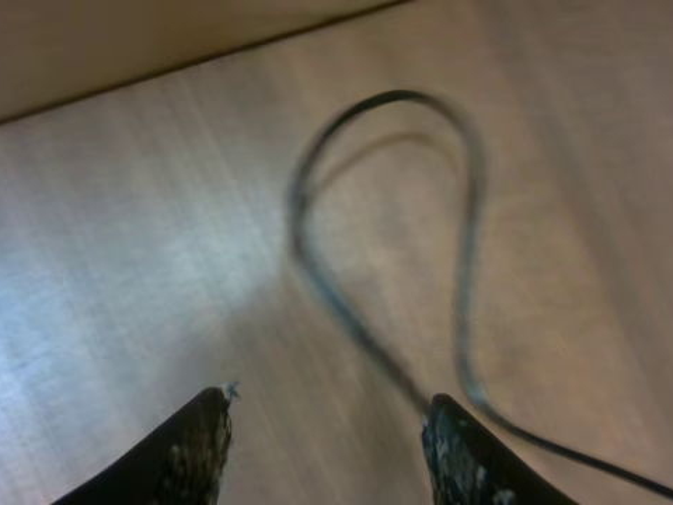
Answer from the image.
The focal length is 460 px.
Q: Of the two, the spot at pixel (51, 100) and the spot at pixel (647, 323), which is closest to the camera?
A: The spot at pixel (51, 100)
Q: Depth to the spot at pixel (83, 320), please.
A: 16.1 cm
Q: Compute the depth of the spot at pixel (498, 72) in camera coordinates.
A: 20.2 cm
